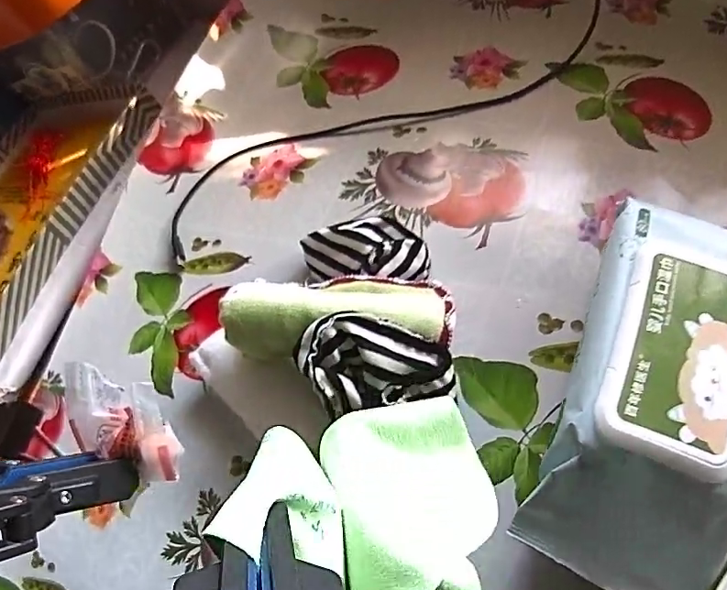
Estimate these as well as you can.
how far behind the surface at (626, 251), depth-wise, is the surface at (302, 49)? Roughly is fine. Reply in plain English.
In this image, the surface at (302, 49) is behind the surface at (626, 251) by roughly 234 mm.
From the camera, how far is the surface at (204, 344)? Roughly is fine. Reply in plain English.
The image puts the surface at (204, 344) at a depth of 320 mm.
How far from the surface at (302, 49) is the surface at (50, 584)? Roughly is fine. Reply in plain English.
The distance separating the surface at (50, 584) and the surface at (302, 49) is roughly 471 mm.
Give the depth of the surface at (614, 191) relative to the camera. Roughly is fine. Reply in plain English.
Measured from the camera, the surface at (614, 191) is 324 mm away.
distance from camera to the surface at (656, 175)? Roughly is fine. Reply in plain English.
The surface at (656, 175) lies at roughly 321 mm from the camera.
